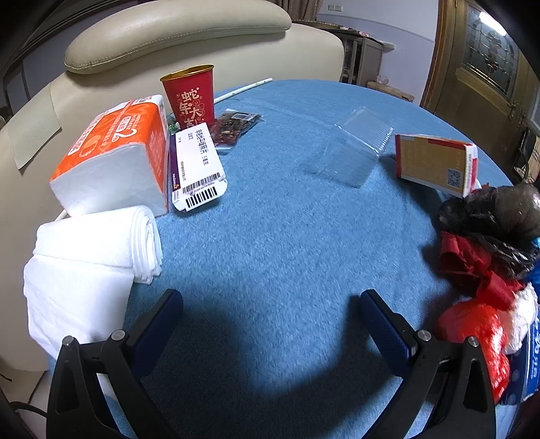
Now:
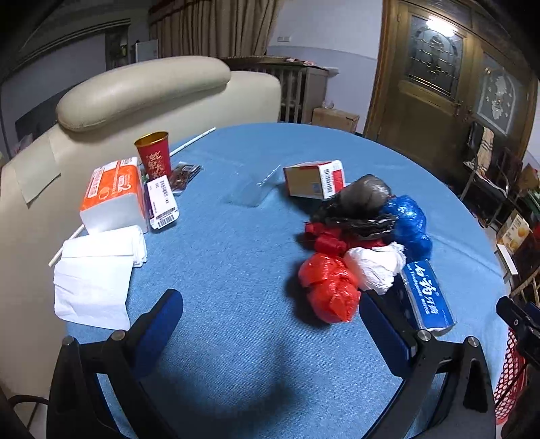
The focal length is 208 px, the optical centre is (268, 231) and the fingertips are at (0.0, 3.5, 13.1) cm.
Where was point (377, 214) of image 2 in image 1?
[531, 245]
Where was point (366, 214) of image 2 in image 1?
[519, 242]
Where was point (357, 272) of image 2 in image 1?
[507, 331]
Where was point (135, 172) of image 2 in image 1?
[154, 113]
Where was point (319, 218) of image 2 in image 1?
[451, 226]
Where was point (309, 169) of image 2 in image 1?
[448, 147]
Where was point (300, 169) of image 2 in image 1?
[430, 143]
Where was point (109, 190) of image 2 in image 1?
[98, 140]
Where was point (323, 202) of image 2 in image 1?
[452, 200]
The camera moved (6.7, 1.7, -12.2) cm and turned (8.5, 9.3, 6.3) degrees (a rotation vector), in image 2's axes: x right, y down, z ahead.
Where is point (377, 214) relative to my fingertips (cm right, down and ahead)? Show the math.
In image 1: (531, 245)
Lens distortion: too large to triangulate
Depth by eye ≈ 20.2 cm
Right of the camera ≈ 11.8 cm
Down from the camera ≈ -1.9 cm
Offset = (right, down, depth) − fingertips = (11.8, -1.9, 20.2) − (0.0, 3.5, 13.1) = (11.8, -5.4, 7.1) cm
Between the fingers? no
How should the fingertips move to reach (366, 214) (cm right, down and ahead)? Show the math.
In image 1: (519, 242)
Lens distortion: too large to triangulate
Depth by eye ≈ 20.7 cm
Right of the camera ≈ 10.6 cm
Down from the camera ≈ -1.8 cm
Offset = (right, down, depth) − fingertips = (10.6, -1.8, 20.7) − (0.0, 3.5, 13.1) = (10.6, -5.3, 7.6) cm
Between the fingers? no
